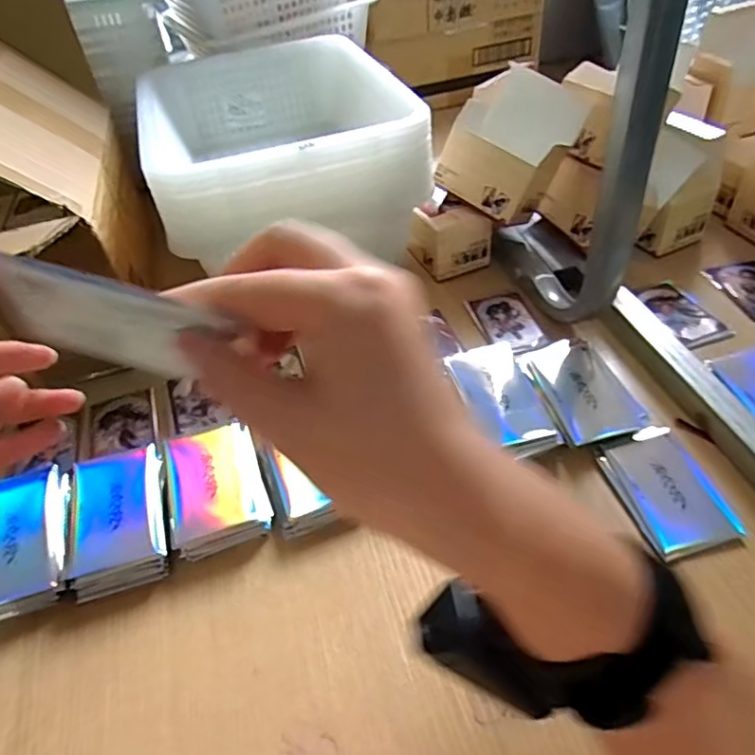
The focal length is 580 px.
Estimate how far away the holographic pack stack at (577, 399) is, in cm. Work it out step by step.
Edges: (556, 341), (614, 438)
True span ≈ 9.4 cm
Apparent span = √((614 − 556)² + (438 − 341)²) = 113 px
Distance = focal length × true span / apparent span = 580 × 9.4 / 113 = 48.2 cm
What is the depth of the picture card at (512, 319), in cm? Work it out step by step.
Edges: (466, 302), (548, 343)
True span ≈ 8.9 cm
Apparent span = √((548 − 466)² + (343 − 302)²) = 92 px
Distance = focal length × true span / apparent span = 580 × 8.9 / 92 = 56.1 cm
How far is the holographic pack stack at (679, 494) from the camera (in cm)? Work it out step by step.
Edges: (624, 439), (708, 550)
True span ≈ 10.1 cm
Apparent span = √((708 − 624)² + (550 − 439)²) = 139 px
Distance = focal length × true span / apparent span = 580 × 10.1 / 139 = 42.1 cm
